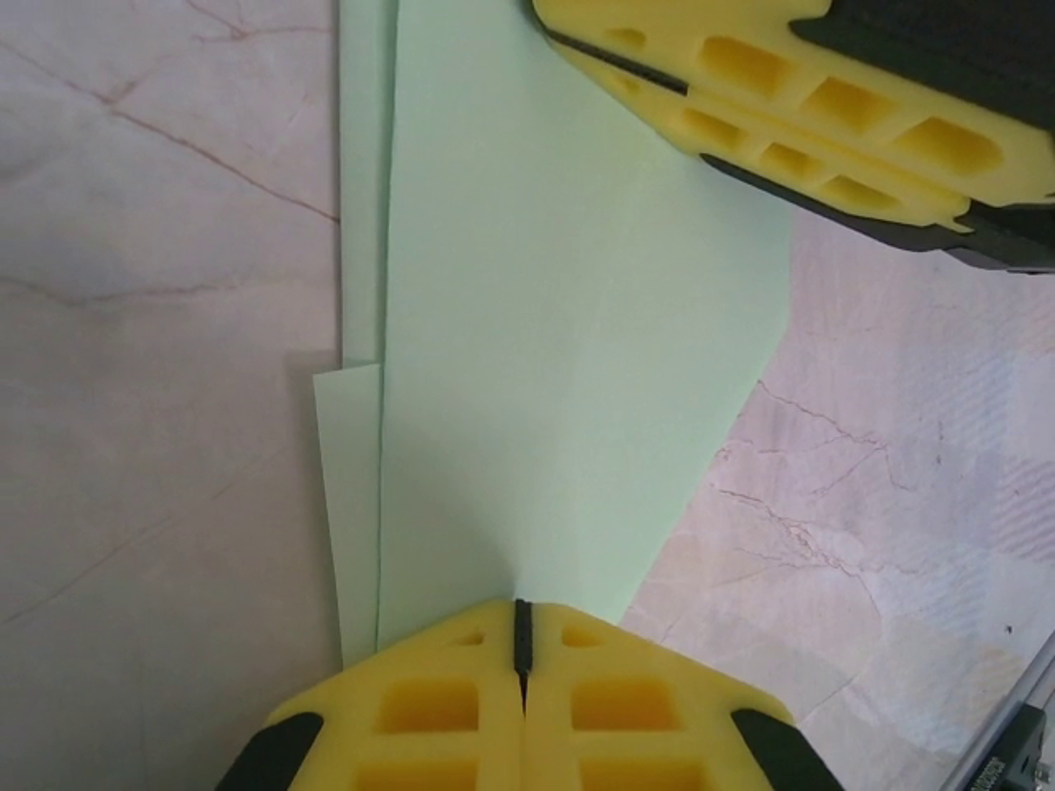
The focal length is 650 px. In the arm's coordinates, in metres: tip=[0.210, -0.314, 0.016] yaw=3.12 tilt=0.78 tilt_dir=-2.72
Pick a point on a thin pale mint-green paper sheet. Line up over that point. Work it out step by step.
Thin pale mint-green paper sheet: pixel (584, 320)
Where the gripper would land: (507, 633)
Gap right in the picture: about 0.015 m
Gap up in the picture: about 0.045 m
Picture right, in the arm's axes = (cos(yaw), sin(yaw)) = (cos(3.12), sin(3.12)) = (-1.000, 0.022)
Picture up, in the arm's axes = (-sin(yaw), cos(yaw)) = (-0.022, -1.000)
Move = gap right * picture right + gap up * picture up = 0.015 * (-1.000, 0.022) + 0.045 * (-0.022, -1.000) = (-0.016, -0.045) m
Target = tip + move = (0.210, -0.314) + (-0.016, -0.045) = (0.194, -0.359) m
Distance to move = sqrt((-0.016)^2 + (-0.045)^2) = 0.048 m
Already lined up (within 0.02 m)? 0.048 >= 0.02, so no
